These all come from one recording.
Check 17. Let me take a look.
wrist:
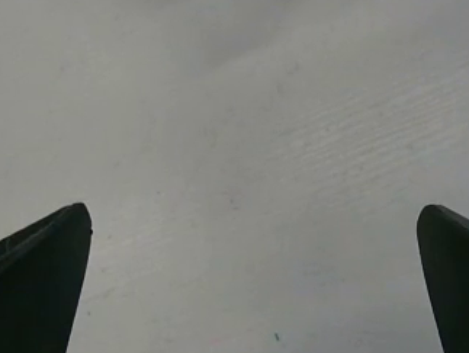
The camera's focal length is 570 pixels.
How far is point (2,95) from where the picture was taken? 14.5 inches from the camera.
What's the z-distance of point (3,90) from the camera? 14.5 inches or so.
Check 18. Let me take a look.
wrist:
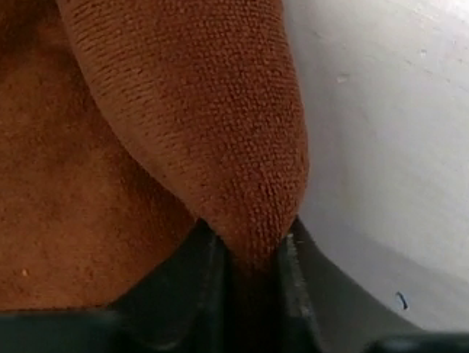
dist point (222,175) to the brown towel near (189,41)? It comes to 1.2 inches.
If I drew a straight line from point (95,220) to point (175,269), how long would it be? That's roughly 2.6 inches.
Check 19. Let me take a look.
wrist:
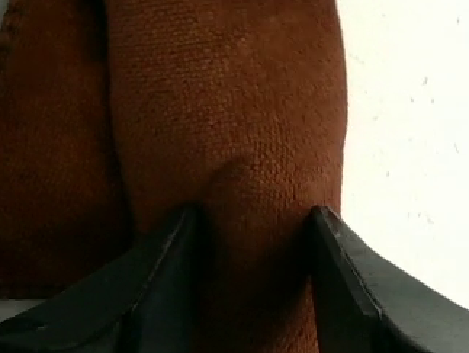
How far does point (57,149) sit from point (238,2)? Best guess: 2.3 inches.
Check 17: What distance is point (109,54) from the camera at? Estimated at 13.7 inches.
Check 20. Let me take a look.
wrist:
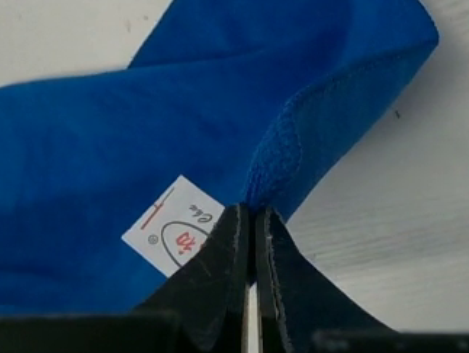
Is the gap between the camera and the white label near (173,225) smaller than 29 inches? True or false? true
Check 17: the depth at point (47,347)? Point (47,347) sits about 4.9 inches away.
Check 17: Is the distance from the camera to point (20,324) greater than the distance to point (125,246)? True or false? false
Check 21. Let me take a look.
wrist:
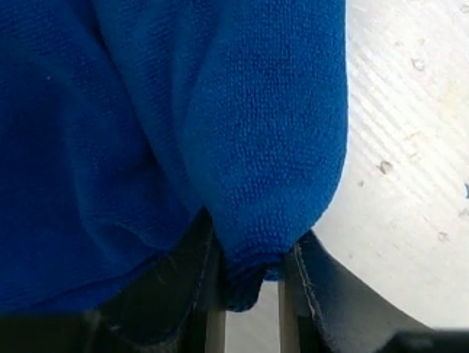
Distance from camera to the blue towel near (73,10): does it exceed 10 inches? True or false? false
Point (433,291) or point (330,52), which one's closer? point (330,52)
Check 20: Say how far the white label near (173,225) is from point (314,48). 5.7 inches or so.
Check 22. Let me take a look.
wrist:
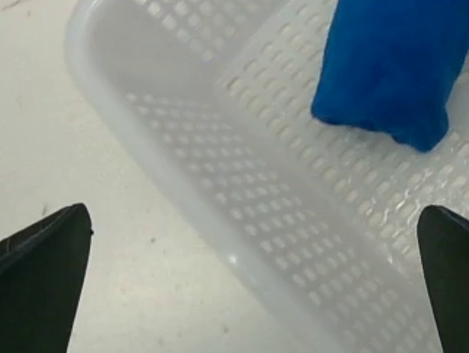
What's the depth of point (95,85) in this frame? Its depth is about 11.1 inches.
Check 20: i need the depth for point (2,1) Roughly 16.7 inches from the viewpoint.
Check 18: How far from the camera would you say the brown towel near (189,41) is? 4.8 inches, roughly.
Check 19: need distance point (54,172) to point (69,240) My estimate is 0.7 inches.
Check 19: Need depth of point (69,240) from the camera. Approximately 6.0 inches.
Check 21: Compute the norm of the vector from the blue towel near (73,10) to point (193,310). It's about 4.4 inches.
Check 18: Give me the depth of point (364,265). Maybe 6.0 inches.
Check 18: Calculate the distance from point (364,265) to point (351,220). About 0.5 inches.
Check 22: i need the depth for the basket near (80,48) I'd estimate 11.4 inches.
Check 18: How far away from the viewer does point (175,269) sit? I'd estimate 4.0 inches.
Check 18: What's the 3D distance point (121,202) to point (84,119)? Roughly 1.0 inches in a straight line.
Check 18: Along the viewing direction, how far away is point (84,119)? 6.2 inches.
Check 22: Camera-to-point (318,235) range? It's roughly 11.8 inches from the lens.
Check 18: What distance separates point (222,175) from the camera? Depth: 4.8 inches.
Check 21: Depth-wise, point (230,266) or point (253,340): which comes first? Point (230,266), I think.
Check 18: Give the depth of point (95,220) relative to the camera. Estimated at 6.3 inches.
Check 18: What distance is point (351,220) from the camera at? Its depth is about 5.9 inches.
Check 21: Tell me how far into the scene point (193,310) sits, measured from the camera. It's about 3.3 inches away.
